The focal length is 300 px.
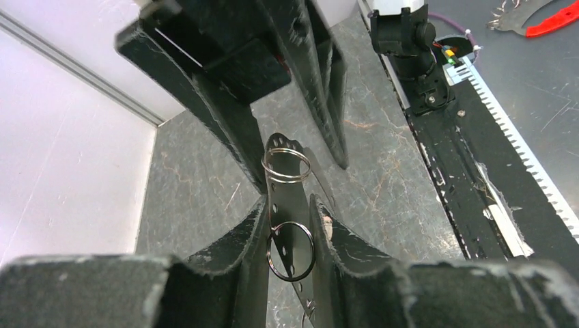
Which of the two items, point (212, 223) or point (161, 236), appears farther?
point (161, 236)

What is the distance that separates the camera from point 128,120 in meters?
0.906

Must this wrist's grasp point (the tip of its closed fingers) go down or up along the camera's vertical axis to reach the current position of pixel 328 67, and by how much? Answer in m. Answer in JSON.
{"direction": "up", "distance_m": 0.079}

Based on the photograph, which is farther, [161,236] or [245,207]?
[161,236]

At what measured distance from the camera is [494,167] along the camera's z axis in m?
0.415

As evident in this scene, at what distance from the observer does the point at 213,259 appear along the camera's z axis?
0.075 m

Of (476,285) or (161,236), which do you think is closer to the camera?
(476,285)

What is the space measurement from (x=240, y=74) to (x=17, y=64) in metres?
0.809

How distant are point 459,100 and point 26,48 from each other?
97.4cm

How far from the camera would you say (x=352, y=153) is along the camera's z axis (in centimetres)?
54.7

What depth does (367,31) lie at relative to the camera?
0.678m

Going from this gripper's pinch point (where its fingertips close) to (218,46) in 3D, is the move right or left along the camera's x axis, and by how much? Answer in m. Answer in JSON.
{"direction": "left", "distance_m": 0.042}

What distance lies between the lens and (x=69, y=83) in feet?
2.558

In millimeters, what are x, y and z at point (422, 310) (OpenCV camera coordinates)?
(14, 15, 31)

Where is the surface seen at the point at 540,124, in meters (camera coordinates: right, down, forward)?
(0.347, -0.057, 0.412)

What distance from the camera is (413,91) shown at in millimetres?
527

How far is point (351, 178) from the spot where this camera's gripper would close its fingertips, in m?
0.390

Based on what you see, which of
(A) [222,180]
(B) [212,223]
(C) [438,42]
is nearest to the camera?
(C) [438,42]

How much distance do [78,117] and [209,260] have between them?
2.936 ft

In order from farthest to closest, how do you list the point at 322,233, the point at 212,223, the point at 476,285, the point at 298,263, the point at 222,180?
the point at 222,180, the point at 212,223, the point at 298,263, the point at 322,233, the point at 476,285

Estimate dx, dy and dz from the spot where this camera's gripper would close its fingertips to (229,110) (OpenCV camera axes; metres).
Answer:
(-0.039, -0.053, 0.035)

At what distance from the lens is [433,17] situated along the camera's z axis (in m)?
0.590

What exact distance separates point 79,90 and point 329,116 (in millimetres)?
893

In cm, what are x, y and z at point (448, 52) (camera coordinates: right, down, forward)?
(28.5, -20.6, 54.0)

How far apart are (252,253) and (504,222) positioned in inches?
16.47

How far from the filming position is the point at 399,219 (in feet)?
1.486

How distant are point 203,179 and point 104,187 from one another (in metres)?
0.276
